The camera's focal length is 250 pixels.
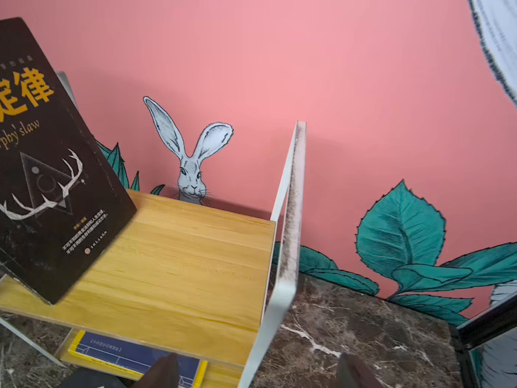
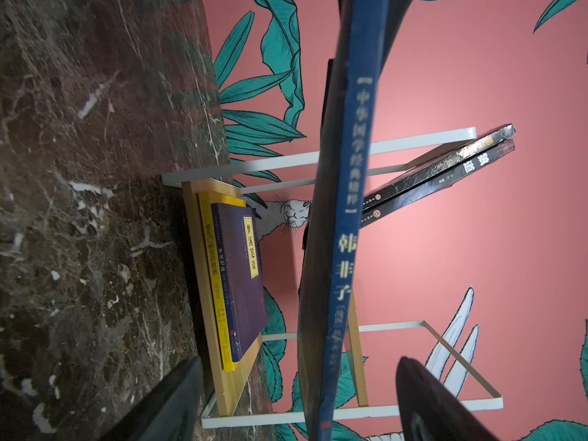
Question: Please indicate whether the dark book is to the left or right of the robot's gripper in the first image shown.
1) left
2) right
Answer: 1

